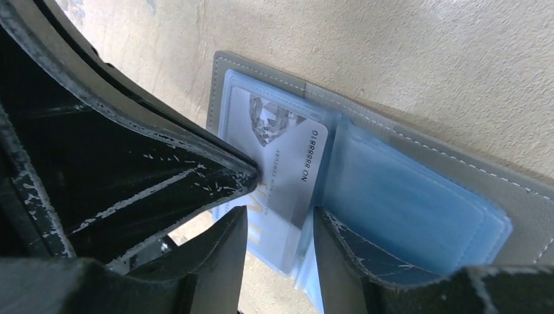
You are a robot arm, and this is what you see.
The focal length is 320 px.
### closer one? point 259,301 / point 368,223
It's point 368,223.

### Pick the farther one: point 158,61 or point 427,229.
Point 158,61, by depth.

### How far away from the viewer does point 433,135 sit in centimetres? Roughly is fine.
Depth: 11 centimeters.

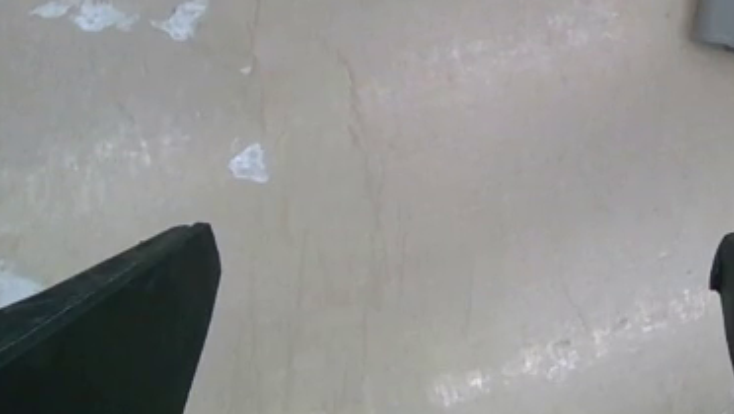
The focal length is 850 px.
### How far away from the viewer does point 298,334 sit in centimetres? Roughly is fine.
Depth: 39 centimeters.

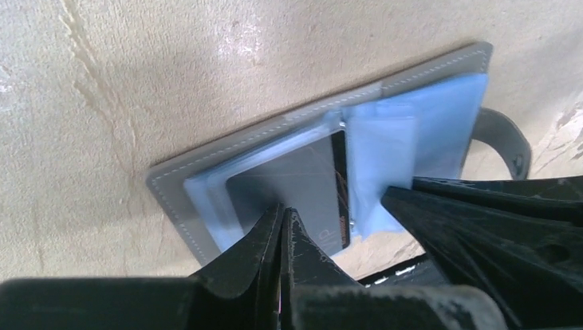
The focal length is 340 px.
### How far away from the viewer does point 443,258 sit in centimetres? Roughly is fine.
Depth: 16 centimeters.

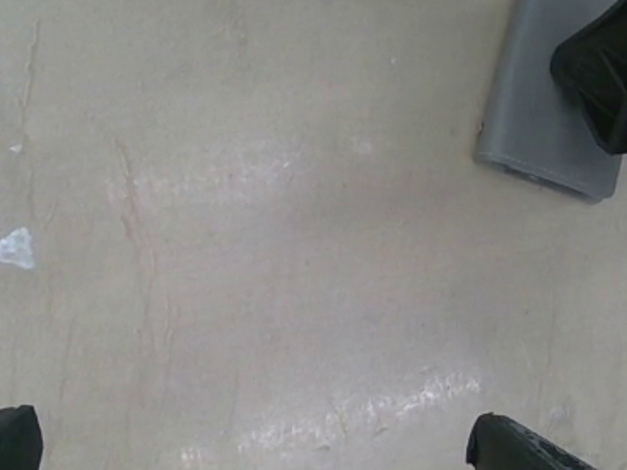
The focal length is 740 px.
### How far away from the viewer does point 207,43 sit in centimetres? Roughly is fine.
Depth: 33 centimeters.

